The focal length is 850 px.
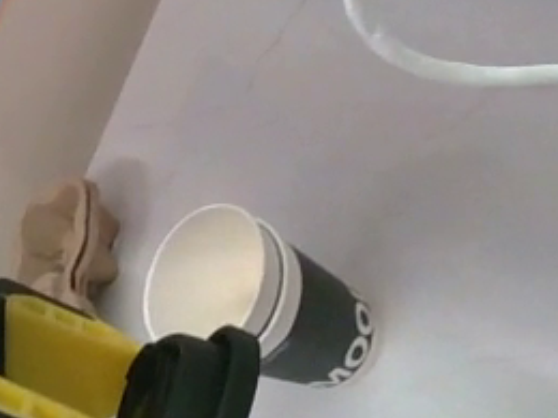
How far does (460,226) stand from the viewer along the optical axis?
51.6 centimetres

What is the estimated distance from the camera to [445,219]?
0.525 m

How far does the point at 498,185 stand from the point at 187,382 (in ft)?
1.019

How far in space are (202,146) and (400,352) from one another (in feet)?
0.890

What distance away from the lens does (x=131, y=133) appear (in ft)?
2.556

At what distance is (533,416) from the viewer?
17.55 inches

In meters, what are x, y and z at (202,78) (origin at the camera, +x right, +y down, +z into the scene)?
(-0.068, -0.114, 0.738)

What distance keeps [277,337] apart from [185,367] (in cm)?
19.3

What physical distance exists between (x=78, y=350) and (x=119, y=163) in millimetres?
497

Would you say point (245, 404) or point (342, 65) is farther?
point (342, 65)

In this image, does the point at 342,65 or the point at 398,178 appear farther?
the point at 342,65

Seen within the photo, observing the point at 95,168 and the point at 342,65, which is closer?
the point at 342,65

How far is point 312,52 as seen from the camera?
25.87 inches

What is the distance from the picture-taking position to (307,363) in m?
0.477

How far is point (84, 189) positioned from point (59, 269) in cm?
7.8

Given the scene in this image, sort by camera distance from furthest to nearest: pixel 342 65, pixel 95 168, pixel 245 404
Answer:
pixel 95 168 > pixel 342 65 > pixel 245 404

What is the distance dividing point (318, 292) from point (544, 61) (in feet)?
0.641

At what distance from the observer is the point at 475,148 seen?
20.84 inches

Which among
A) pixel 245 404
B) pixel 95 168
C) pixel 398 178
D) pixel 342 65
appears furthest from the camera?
pixel 95 168

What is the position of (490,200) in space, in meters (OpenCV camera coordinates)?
(0.120, -0.004, 0.510)

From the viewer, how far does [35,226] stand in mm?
726

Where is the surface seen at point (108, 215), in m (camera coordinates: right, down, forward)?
(-0.147, 0.006, 0.713)

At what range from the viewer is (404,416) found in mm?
490
